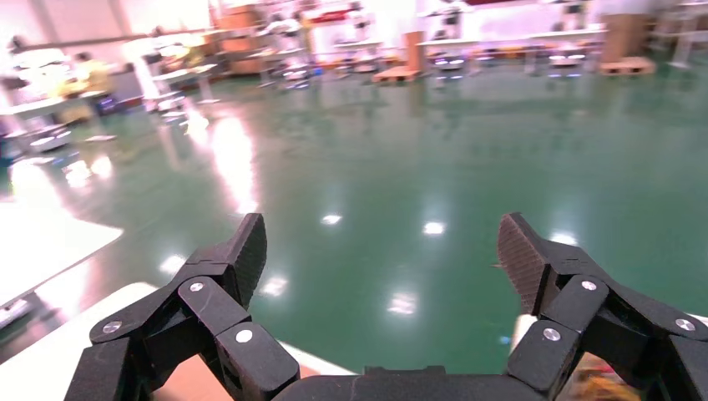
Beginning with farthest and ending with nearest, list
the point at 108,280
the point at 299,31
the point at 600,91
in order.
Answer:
the point at 299,31, the point at 600,91, the point at 108,280

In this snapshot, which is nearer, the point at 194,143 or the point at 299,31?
the point at 194,143

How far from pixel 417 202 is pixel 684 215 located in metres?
1.69

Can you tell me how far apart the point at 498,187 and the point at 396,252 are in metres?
1.15

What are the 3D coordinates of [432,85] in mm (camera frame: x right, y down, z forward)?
(1312, -2074, 6339)

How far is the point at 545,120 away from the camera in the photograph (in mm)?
4176

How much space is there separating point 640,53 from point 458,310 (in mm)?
7392

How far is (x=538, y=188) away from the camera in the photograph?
9.014 ft

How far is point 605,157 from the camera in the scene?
317.6 cm

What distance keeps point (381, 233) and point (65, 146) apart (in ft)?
16.05

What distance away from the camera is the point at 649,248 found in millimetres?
2025

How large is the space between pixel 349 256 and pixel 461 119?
299.0 cm

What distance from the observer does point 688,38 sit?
606.6cm

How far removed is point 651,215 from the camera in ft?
7.60

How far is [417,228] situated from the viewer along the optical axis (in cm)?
239.1

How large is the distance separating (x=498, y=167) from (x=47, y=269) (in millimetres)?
3010

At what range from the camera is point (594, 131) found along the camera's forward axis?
375.6 centimetres

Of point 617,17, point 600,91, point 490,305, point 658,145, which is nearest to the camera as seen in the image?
point 490,305

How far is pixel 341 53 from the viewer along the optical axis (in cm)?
769.6

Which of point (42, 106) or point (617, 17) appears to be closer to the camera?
point (42, 106)

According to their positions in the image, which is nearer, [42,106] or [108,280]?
[108,280]

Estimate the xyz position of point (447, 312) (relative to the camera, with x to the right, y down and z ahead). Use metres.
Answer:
(0.432, 0.513, 1.722)

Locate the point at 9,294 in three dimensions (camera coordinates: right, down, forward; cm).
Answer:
(-105.5, 27.3, 109.8)
